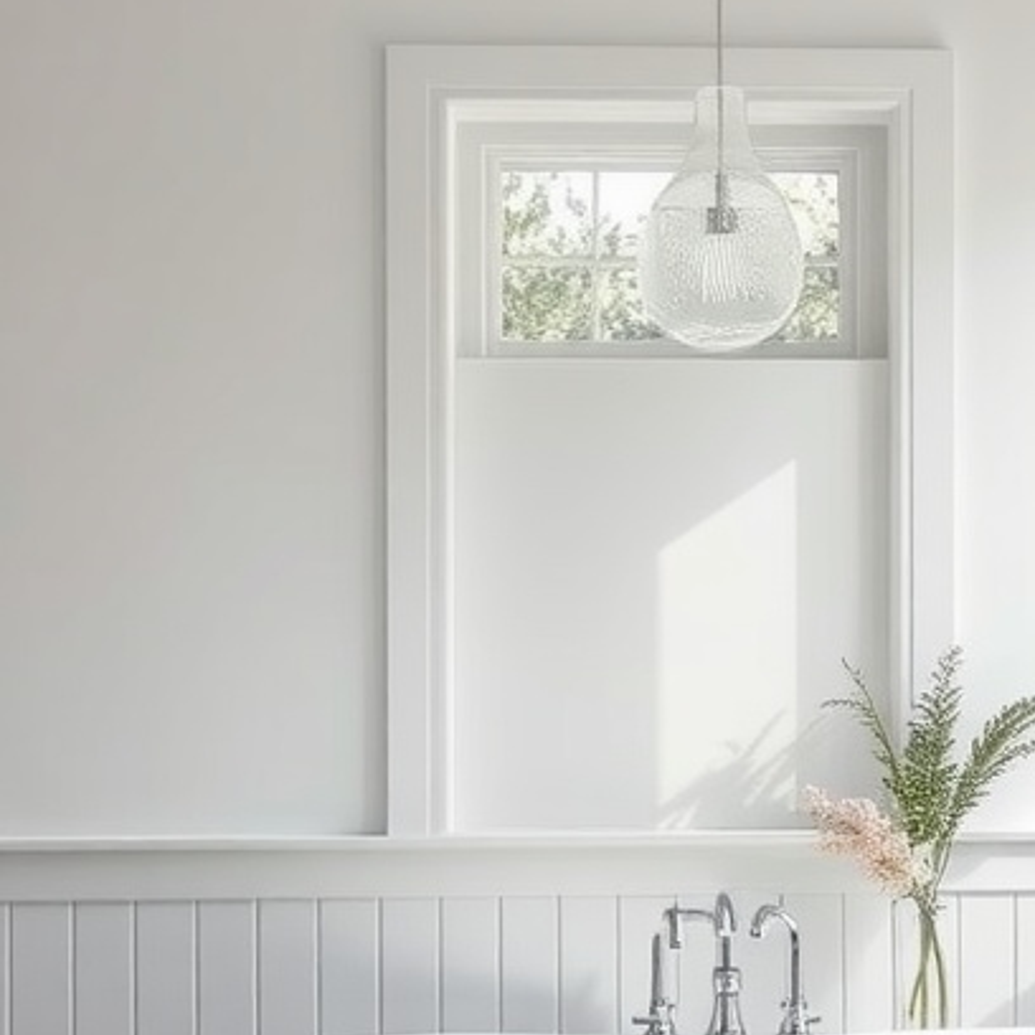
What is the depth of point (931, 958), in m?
3.988
